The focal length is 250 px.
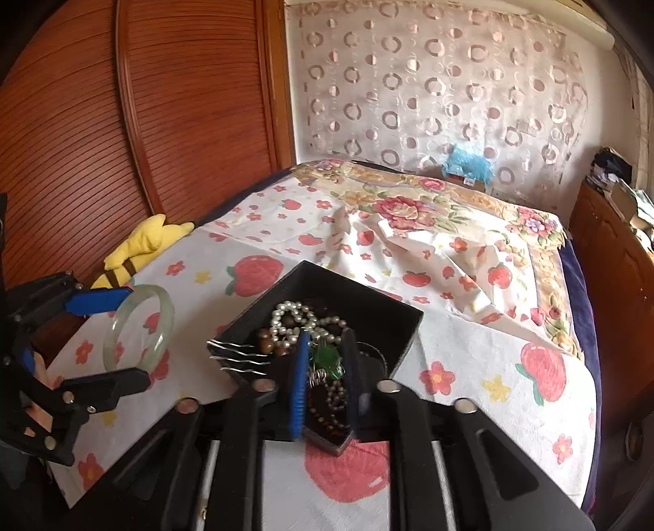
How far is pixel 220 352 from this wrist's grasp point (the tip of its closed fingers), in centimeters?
10.0

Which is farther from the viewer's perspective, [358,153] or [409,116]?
[358,153]

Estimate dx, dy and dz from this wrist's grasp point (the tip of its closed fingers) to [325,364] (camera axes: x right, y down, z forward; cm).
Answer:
(-0.2, 3.8, 7.3)

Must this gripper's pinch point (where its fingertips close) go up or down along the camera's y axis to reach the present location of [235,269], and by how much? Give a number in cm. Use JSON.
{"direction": "up", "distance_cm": 4.4}

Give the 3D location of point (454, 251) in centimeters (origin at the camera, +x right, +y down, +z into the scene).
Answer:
(42.7, -7.9, 75.6)

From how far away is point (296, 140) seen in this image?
2072 mm

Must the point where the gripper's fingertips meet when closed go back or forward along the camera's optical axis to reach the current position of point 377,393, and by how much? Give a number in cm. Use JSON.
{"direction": "back", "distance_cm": 5.4}

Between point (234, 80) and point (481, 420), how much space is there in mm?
1233

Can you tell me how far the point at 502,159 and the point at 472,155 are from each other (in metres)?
0.242

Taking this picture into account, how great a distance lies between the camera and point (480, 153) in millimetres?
1436

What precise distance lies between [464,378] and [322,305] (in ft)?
0.530

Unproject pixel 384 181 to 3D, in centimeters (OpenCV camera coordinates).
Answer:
(29.2, -47.4, 118.0)

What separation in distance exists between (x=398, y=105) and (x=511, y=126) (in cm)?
85.8

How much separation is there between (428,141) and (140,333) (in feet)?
6.521

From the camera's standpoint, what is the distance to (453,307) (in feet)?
1.764

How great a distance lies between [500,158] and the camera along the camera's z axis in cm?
135.5

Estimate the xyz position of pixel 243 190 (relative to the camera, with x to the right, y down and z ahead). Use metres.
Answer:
(-0.383, -0.400, 1.090)

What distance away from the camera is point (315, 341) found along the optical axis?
221 millimetres

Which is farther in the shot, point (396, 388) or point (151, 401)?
point (151, 401)

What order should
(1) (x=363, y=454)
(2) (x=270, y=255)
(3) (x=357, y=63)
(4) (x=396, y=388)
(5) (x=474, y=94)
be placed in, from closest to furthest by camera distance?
(4) (x=396, y=388), (1) (x=363, y=454), (2) (x=270, y=255), (5) (x=474, y=94), (3) (x=357, y=63)

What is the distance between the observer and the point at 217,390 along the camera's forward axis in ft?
0.675

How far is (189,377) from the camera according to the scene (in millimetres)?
214

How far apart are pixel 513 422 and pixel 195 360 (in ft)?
1.061

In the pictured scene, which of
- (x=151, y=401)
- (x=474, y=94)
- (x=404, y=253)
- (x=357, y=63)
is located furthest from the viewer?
(x=357, y=63)

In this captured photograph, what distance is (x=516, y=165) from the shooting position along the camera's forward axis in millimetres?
1300

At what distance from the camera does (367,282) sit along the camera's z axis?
2.007 feet

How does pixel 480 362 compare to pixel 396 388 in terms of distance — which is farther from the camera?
pixel 480 362
